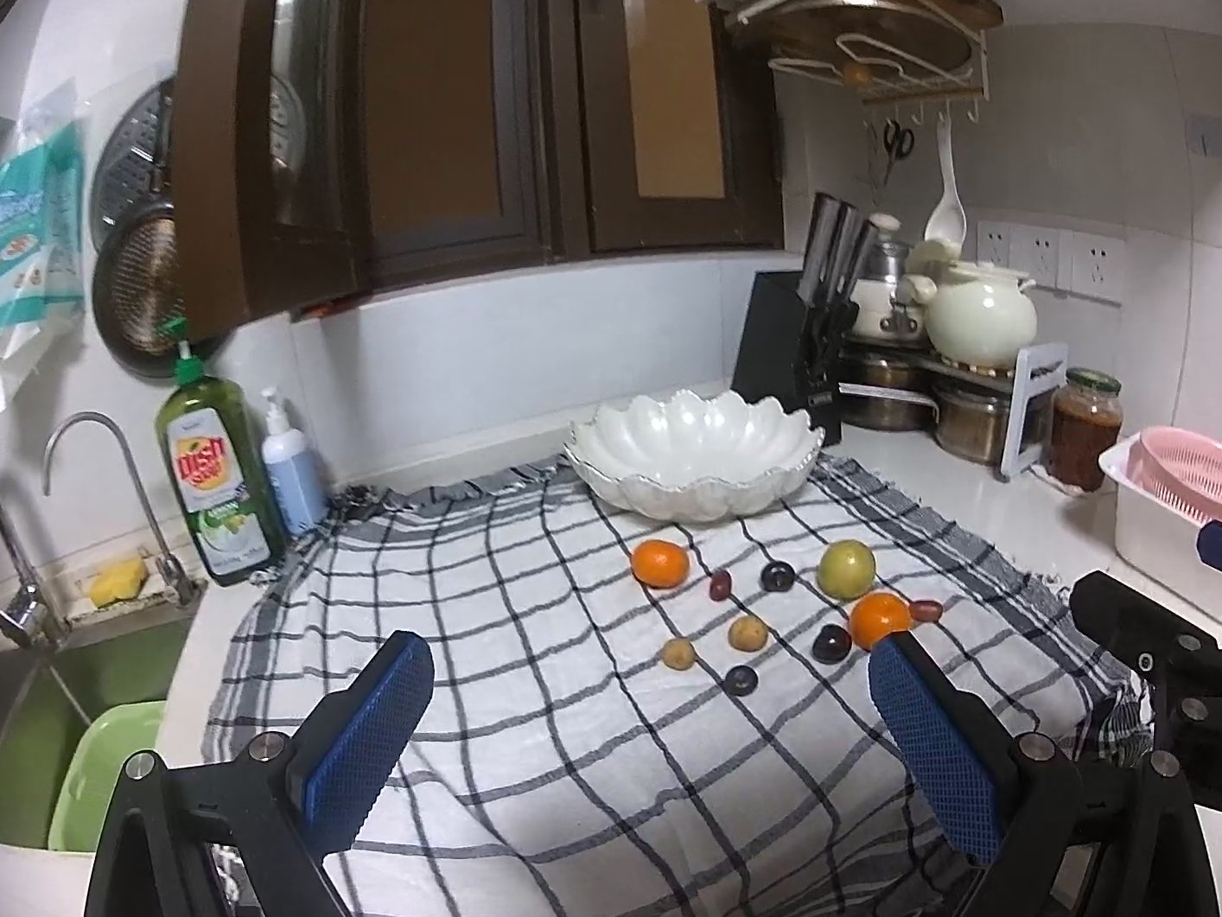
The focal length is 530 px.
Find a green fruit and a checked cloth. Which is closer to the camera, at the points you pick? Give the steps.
Green fruit: at (846, 572), depth ≈ 39.4 cm
Checked cloth: at (592, 833), depth ≈ 23.9 cm
Comparison: 23.9 < 39.4
Closer: checked cloth
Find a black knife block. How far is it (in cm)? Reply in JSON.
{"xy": [788, 349], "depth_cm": 63.0}
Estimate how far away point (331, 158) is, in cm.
42.4
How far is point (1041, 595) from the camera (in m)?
0.36
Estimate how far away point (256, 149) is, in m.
0.25
